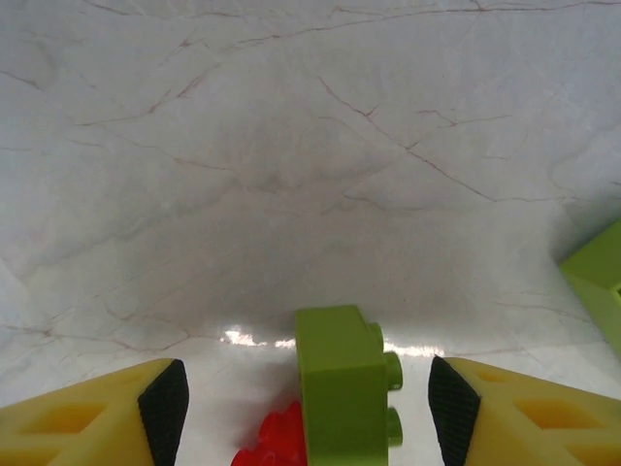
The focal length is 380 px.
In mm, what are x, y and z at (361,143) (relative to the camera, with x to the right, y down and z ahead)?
(15, -25, 103)

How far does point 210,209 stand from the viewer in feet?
0.340

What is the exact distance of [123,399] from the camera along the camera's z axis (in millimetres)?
68

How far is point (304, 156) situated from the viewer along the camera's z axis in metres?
0.102

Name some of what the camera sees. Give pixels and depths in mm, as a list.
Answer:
- counter (291, 146): 102 mm

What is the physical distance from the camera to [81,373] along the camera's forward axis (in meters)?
0.111

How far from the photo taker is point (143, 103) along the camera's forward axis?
3.80 inches

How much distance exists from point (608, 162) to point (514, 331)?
0.057 metres

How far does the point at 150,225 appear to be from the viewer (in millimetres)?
103

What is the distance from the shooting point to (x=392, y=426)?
0.298 feet

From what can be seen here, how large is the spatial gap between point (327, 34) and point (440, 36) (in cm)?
2.9

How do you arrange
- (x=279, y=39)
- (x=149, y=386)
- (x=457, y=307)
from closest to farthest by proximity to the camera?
1. (x=149, y=386)
2. (x=279, y=39)
3. (x=457, y=307)

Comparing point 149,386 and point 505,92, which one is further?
point 505,92

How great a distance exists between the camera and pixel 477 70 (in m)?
0.101

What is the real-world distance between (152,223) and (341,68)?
6.5 cm

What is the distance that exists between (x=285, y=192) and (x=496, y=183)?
6.0 centimetres

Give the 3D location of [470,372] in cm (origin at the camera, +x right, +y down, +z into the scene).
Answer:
(3.4, 2.9, 7.8)
